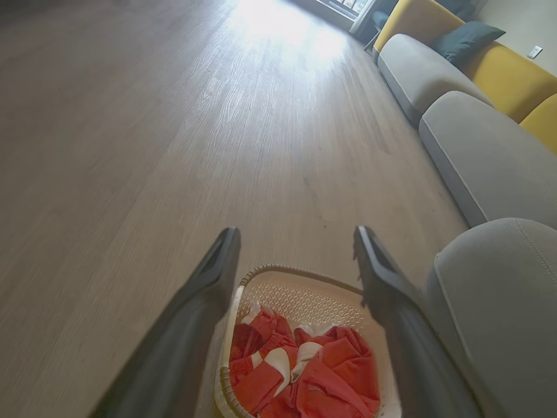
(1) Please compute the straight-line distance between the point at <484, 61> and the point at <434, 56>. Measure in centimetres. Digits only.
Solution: 43.6
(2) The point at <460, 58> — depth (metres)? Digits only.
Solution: 2.048
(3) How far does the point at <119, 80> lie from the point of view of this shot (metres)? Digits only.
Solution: 0.924
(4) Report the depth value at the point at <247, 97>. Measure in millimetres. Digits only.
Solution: 1159
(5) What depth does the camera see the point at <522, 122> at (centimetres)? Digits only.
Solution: 154.3
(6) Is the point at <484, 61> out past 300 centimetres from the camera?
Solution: No
